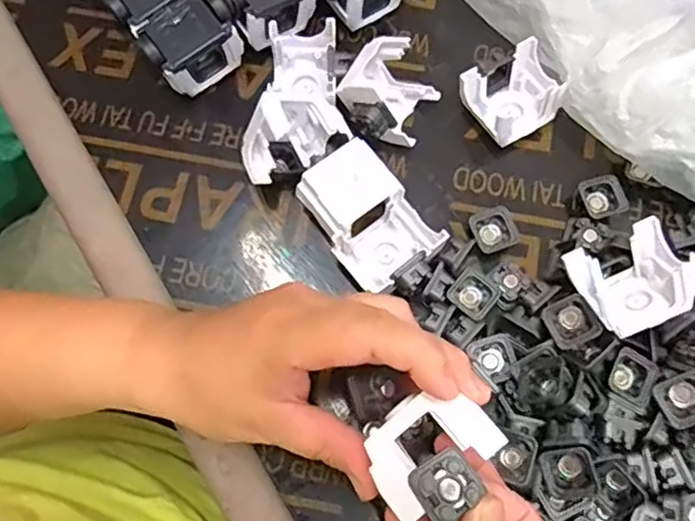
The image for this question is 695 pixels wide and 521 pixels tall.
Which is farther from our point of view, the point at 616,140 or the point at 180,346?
the point at 616,140

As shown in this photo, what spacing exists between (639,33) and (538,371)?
207mm

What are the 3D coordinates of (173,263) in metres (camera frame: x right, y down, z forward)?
(-0.112, 0.002, 0.386)

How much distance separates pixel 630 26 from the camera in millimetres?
353

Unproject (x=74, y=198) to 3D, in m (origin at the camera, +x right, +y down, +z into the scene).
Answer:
(-0.174, -0.040, 0.382)

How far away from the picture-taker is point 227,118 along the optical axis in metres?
0.41

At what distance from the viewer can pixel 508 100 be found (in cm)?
41.2

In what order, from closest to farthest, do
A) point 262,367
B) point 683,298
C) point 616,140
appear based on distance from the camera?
point 262,367, point 683,298, point 616,140

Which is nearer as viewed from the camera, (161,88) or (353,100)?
(353,100)

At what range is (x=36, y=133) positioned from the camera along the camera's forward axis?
390mm

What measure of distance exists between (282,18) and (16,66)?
7.12 inches

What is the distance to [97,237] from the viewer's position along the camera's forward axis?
1.240 feet

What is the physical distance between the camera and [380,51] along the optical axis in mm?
377

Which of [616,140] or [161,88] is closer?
[616,140]

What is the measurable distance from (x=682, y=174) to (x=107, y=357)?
341mm

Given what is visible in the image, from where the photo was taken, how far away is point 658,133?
35.0 centimetres

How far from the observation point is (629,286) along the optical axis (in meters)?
0.36

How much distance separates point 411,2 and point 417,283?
8.65 inches

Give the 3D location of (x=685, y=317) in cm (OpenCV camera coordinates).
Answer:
(18.9, 3.2, 33.3)

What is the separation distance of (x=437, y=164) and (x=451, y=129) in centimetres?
2.7

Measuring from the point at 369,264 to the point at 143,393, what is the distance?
161 millimetres

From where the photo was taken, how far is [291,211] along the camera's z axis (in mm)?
395

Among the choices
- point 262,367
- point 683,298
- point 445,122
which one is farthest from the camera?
point 445,122
